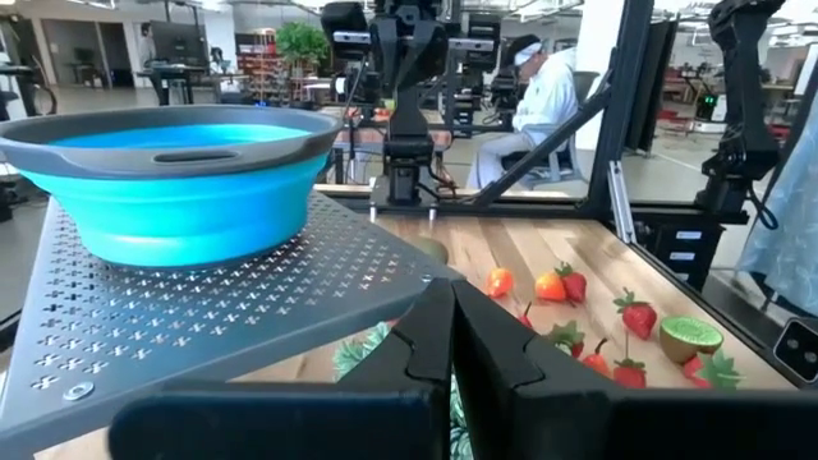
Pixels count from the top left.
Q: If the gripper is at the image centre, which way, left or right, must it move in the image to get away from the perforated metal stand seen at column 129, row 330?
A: right
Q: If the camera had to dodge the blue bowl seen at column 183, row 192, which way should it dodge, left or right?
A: right
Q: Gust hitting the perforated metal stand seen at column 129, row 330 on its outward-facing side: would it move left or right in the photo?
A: right
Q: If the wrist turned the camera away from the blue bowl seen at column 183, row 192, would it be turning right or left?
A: right
